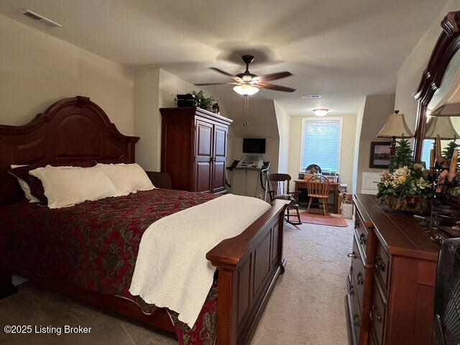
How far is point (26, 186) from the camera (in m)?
2.31
